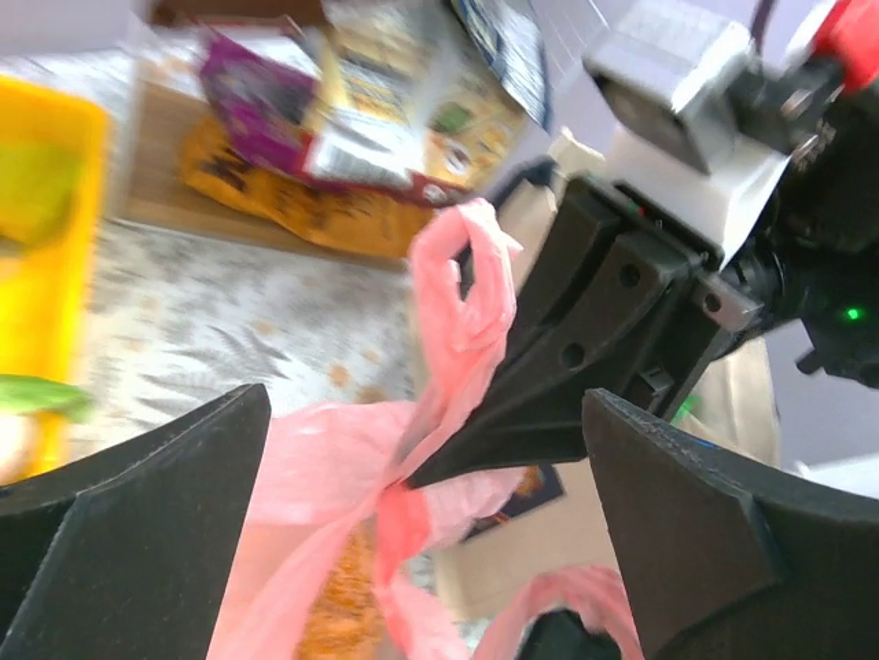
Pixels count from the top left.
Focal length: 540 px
Horizontally in the image, which side of the yellow tray at (x=44, y=294) is the gripper on?
1: right
2: left
1
In this gripper-camera shot, is the pink bag at (x=337, y=461) positioned more than 67mm from the fingertips, measured point to point?
1: Yes
2: No
1
With the camera as the reference point, is the yellow tray at (x=44, y=294) closer or farther than the pink bag at (x=337, y=461)?
1: farther
2: closer
1
Which way, up or down in the image, would the yellow tray at (x=44, y=294) have to slide to end up at the pink bag at (x=337, y=461)?
1: up
2: down
2
